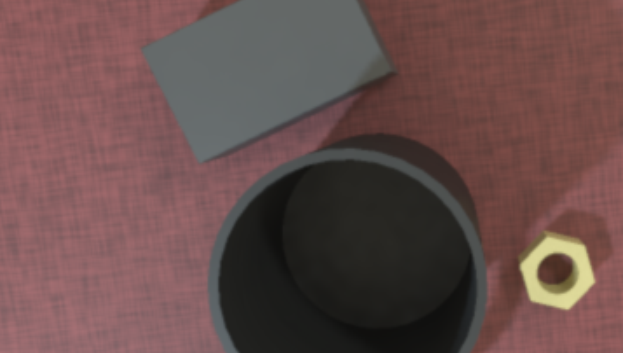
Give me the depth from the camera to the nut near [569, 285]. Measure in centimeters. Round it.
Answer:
28
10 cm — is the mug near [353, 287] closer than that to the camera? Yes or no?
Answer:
no
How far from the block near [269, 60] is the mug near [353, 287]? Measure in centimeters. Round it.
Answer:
10
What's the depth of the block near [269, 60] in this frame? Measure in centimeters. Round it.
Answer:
27
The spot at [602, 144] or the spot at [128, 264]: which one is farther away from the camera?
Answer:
spot at [128, 264]
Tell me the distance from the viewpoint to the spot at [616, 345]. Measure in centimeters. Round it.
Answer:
29
